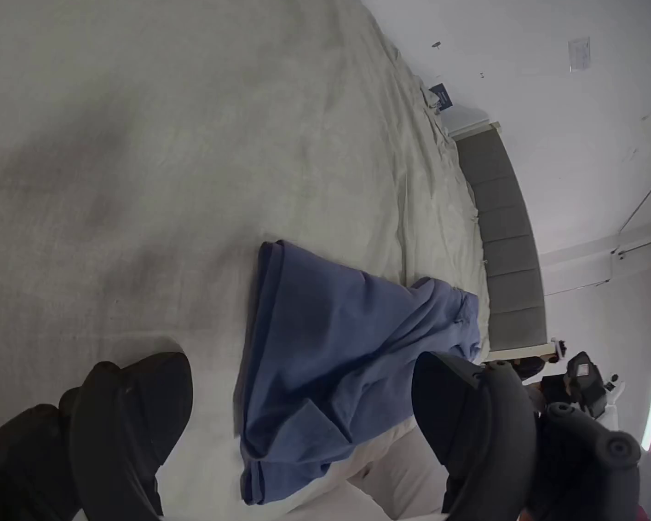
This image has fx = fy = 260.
Can you tell how far the surface at (290, 71) is from the camera (cm)?
Answer: It's roughly 16.7 cm from the lens.
Give the depth of the surface at (204, 83) relative to the camera. I need it in cm.
Answer: About 10.7 cm.
Judging from the image, how far is the surface at (299, 259) from the surface at (290, 71) (cm)?
Answer: They're about 15.1 cm apart.
Distance from the surface at (83, 286) to the surface at (481, 168) (cm)?
Answer: Around 149.4 cm, point to point.
what depth is the surface at (299, 259) at
I need it in cm.
Answer: It's roughly 13.4 cm from the lens.
How far away from the viewer does the surface at (262, 222) sit (cm)?
Answer: 13.0 cm.
Check the photo: how much farther is the surface at (440, 50) than the surface at (83, 286) (cm)?
Answer: 77.2 cm farther.
Measure how far the surface at (262, 222) and the surface at (440, 50) are from each other. I need it in cm.
Answer: 126.5 cm or so.
